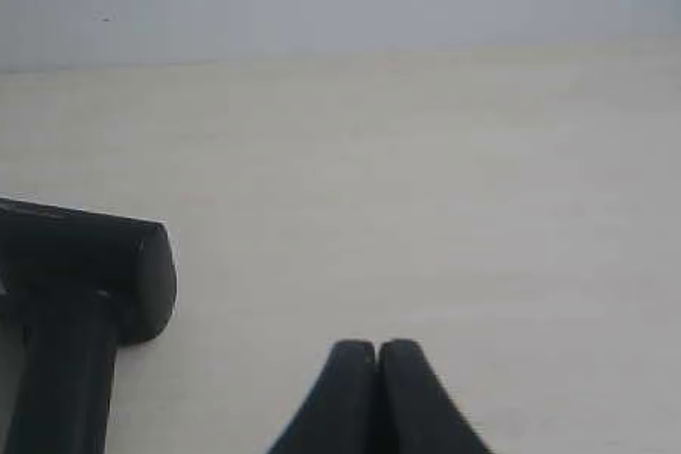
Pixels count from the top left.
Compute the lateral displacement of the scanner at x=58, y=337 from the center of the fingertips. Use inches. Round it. 5 in to the left
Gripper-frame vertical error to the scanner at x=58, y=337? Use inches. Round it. 4 in down
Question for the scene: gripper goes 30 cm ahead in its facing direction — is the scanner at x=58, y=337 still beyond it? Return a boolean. false
